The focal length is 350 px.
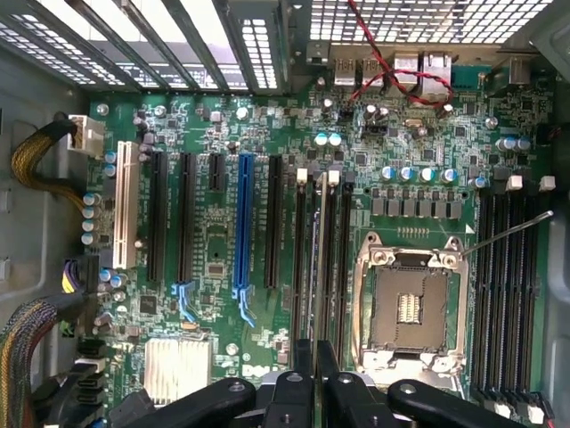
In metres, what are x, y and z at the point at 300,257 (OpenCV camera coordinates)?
(0.011, 0.027, 0.242)

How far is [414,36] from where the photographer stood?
19.5 centimetres

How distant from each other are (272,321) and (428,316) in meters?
0.11

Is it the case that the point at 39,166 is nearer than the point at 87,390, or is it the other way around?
the point at 39,166

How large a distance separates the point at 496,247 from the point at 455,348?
74 millimetres

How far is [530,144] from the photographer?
0.24 meters

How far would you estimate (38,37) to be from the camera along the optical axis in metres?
0.17

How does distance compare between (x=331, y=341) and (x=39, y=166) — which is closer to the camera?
(x=39, y=166)

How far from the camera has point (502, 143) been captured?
231 millimetres

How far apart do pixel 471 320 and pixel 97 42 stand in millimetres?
284

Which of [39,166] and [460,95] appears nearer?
[39,166]

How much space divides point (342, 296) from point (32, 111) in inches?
8.95

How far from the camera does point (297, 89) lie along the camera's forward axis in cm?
24.5

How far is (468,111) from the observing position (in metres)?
0.24

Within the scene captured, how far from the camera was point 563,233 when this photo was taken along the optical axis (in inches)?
9.01

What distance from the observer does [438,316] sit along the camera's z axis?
0.785ft

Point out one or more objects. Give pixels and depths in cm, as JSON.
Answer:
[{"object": "ram", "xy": [313, 259], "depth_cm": 23.6}, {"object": "Dell-marked motherboard", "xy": [214, 242], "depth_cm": 24.8}]

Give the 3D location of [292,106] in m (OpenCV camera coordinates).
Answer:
(0.006, -0.078, 0.245)
